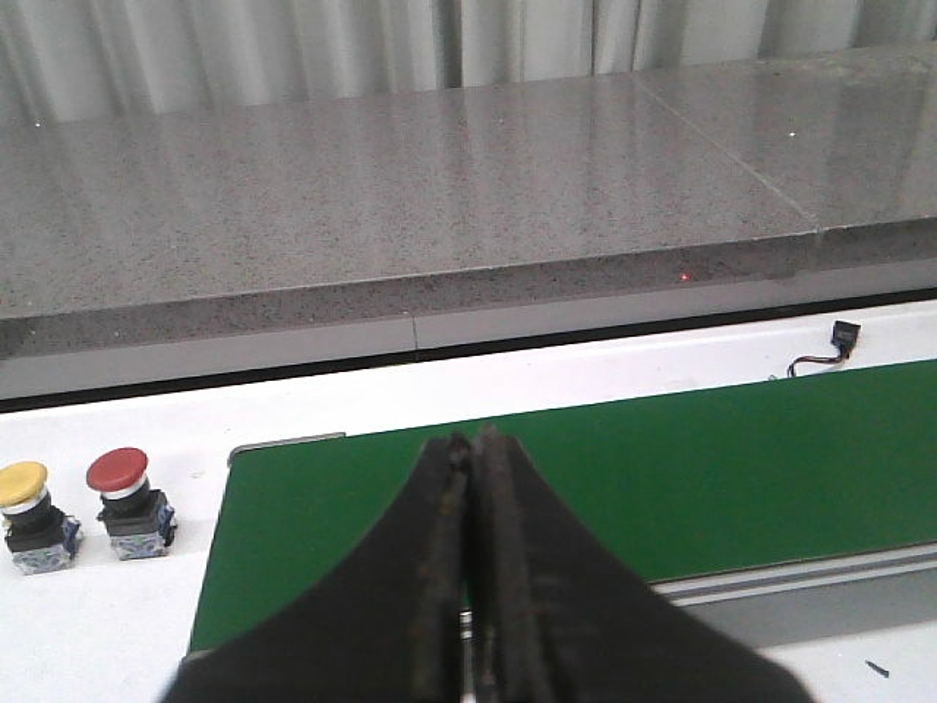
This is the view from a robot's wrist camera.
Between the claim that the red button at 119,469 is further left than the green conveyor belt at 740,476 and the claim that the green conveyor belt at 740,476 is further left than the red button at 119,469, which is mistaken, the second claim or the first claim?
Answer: the second claim
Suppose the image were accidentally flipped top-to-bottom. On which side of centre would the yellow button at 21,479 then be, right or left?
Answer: left
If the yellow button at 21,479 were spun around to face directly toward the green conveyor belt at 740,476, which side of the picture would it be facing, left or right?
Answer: right
